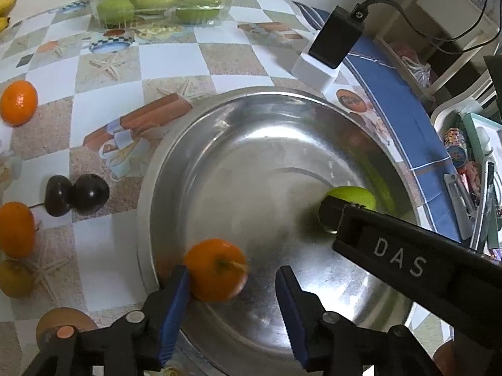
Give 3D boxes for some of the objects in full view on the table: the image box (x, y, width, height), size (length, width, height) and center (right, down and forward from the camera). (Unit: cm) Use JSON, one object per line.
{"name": "dark purple plum", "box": [44, 175, 28, 42], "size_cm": [2.4, 2.0, 2.3], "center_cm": [-12.5, 0.5, 12.5]}
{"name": "dark purple plum", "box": [70, 174, 40, 42], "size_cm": [2.6, 2.2, 2.4], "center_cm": [-10.2, 0.5, 13.2]}

